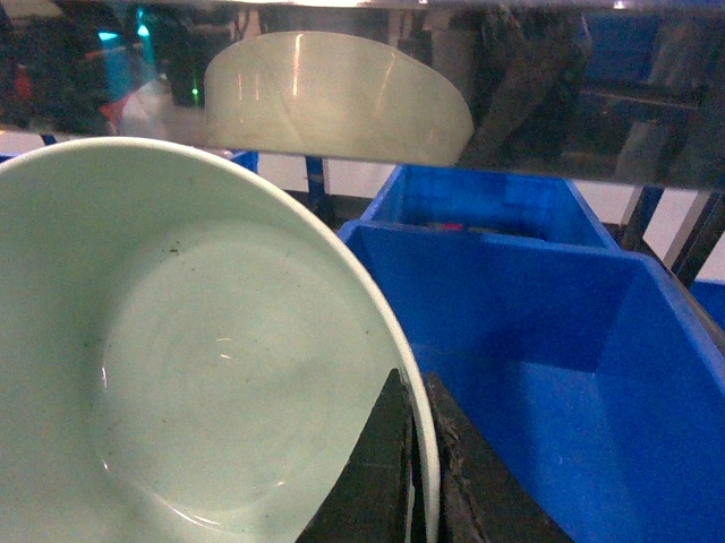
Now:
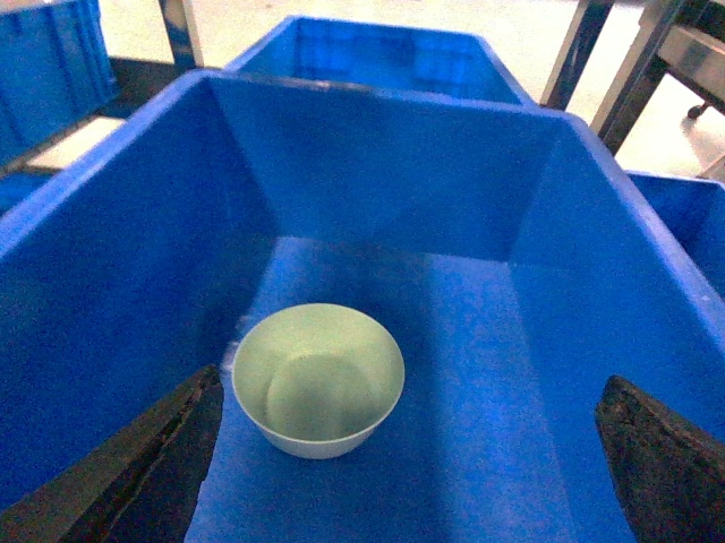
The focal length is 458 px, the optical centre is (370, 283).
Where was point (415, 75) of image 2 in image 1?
[505, 200]
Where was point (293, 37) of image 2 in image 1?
[404, 176]
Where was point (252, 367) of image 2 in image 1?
hidden
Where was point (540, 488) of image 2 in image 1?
out of view
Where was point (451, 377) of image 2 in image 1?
[547, 472]
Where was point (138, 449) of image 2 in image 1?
on the gripper
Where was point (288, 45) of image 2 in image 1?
[402, 181]
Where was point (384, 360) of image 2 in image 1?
hidden
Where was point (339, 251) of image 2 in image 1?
[447, 356]
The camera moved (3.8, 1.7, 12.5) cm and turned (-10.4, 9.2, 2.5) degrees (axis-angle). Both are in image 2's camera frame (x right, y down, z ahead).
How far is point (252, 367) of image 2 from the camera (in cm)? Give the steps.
Match in image 1: hidden, so can't triangulate
Depth ≈ 34.0 cm
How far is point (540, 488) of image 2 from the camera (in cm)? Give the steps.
Match in image 1: out of view, so can't triangulate
Depth ≈ 32.5 cm
